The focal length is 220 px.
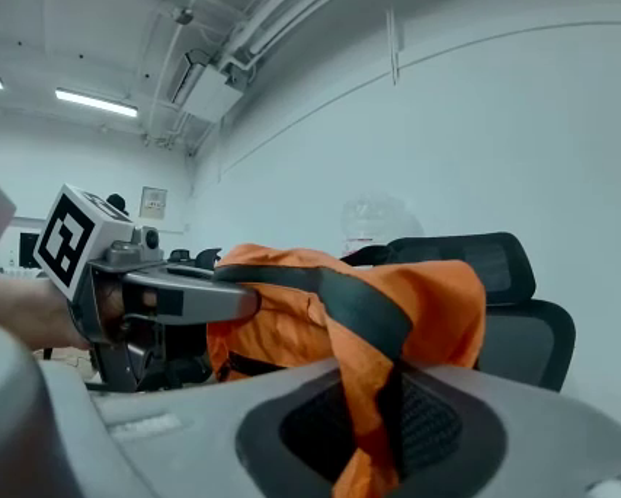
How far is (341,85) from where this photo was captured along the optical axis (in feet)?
4.27

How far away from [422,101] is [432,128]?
0.18 meters

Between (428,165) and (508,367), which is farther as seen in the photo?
(428,165)

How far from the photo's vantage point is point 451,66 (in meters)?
0.72

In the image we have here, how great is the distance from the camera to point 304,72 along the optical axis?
1665mm

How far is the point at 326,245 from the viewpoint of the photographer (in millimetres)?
1291

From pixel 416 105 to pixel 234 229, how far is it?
203.4 centimetres

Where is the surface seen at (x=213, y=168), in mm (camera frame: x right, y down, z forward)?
(-1496, -1176, 3223)

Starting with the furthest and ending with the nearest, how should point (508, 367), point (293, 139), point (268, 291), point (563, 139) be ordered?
point (293, 139) > point (563, 139) > point (508, 367) > point (268, 291)

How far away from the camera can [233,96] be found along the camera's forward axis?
235.2 cm

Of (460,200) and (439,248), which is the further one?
(460,200)

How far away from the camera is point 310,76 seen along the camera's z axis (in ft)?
5.21

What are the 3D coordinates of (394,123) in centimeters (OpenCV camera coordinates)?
(40.2, -65.4, 97.0)

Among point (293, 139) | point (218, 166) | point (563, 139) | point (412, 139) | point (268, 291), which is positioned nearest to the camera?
point (268, 291)

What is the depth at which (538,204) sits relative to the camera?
0.49 meters

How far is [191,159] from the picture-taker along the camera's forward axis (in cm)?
423.2

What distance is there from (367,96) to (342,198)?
0.65 meters

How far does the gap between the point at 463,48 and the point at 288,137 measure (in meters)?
1.38

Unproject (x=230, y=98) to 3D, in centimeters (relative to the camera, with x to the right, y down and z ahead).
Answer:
(-105.0, -176.6, 238.6)

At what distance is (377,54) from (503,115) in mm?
955

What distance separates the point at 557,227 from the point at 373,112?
1076 millimetres

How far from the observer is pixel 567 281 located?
40.4cm

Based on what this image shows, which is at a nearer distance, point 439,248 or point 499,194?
point 439,248
